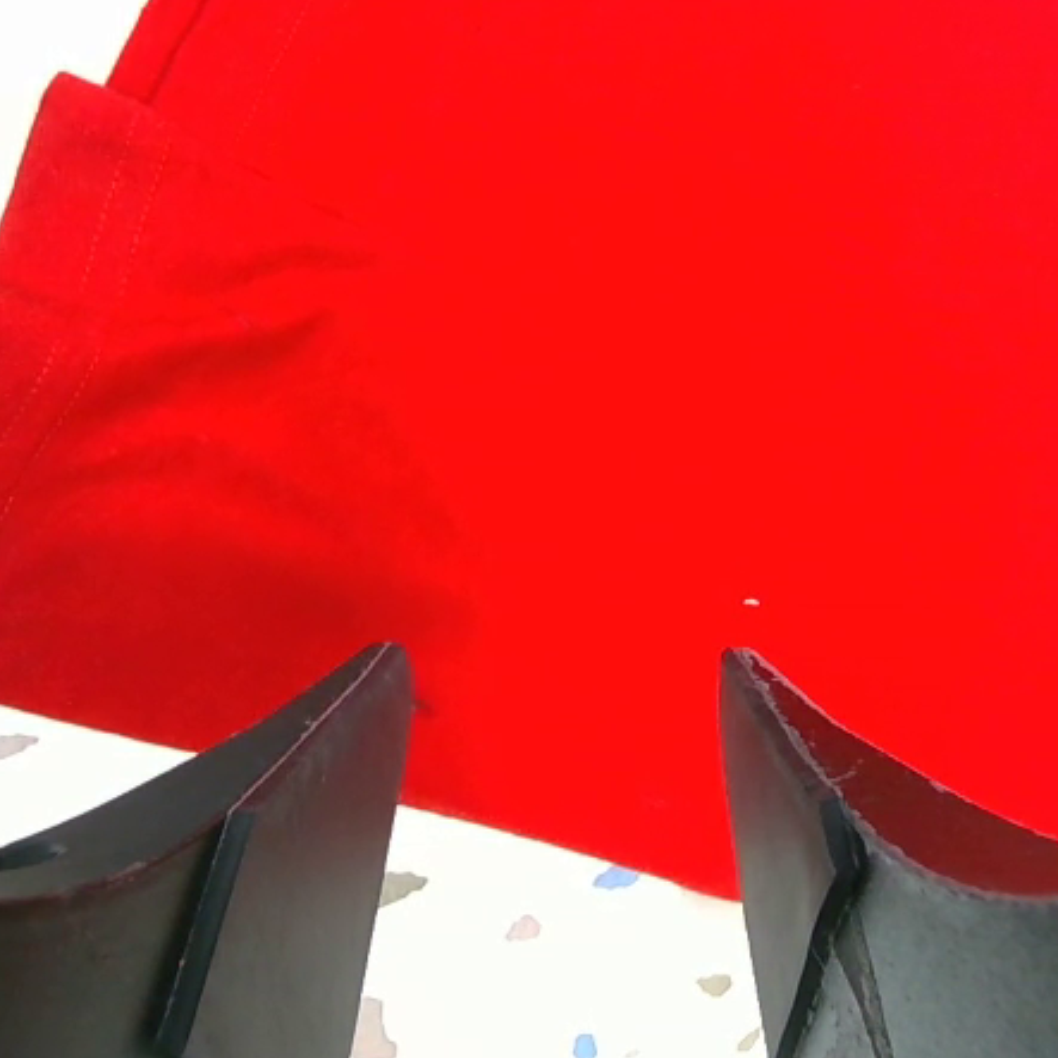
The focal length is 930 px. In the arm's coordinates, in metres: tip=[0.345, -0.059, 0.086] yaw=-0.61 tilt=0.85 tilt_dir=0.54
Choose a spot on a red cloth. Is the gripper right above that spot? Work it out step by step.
Red cloth: at (514, 306)
Spot straight below the gripper: (436, 591)
Offset right in the picture ≈ 0.020 m
Offset up in the picture ≈ 0.066 m
Picture right, in the arm's axes = (cos(yaw), sin(yaw)) = (cos(-0.61), sin(-0.61)) = (0.820, -0.573)
Picture up, in the arm's axes = (-sin(yaw), cos(yaw)) = (0.573, 0.820)
Move = offset right × picture right + offset up × picture up = 0.020 × (0.820, -0.573) + 0.066 × (0.573, 0.820) = (0.054, 0.043) m
Goal = tip + move = (0.345, -0.059) + (0.054, 0.043) = (0.399, -0.016) m
Length of the move = √(0.054² + 0.043²) = 0.069 m
Lined up (within 0.02 m)? 0.069 ≥ 0.02, so no
